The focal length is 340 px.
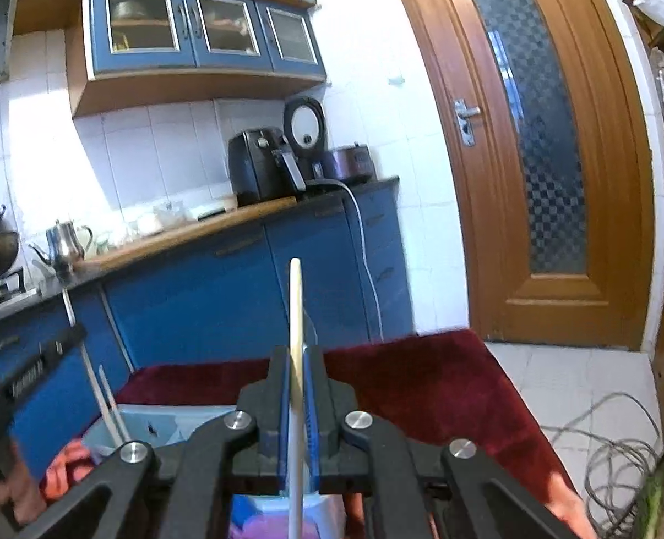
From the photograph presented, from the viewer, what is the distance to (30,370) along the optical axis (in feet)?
0.422

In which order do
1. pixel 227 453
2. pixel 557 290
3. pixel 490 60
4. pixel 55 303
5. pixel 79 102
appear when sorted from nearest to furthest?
pixel 227 453 → pixel 55 303 → pixel 79 102 → pixel 490 60 → pixel 557 290

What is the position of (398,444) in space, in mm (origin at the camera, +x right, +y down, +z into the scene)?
(17, 41, 71)

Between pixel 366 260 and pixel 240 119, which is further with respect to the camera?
pixel 240 119

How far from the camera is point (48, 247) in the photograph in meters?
0.805

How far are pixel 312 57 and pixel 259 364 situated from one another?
1.430 m

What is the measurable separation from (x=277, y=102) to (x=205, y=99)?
1.471 feet

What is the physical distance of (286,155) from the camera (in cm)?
113.2

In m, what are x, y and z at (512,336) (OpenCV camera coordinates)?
(0.811, 0.292, 1.329)

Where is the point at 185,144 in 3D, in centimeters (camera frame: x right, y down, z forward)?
(-58.6, -51.5, 121.3)

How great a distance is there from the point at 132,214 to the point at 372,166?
1.008 m

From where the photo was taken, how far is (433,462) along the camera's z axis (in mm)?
70

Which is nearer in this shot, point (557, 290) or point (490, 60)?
point (490, 60)

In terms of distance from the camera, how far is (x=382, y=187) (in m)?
1.406

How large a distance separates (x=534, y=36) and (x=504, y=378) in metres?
1.256

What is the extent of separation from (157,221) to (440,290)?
4.009ft

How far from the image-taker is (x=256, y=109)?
1.482m

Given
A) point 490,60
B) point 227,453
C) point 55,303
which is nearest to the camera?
point 227,453

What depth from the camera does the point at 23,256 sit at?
737mm

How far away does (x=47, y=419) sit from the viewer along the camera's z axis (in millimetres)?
445

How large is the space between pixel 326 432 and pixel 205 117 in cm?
148.5

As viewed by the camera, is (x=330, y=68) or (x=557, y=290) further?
(x=330, y=68)

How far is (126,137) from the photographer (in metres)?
1.013
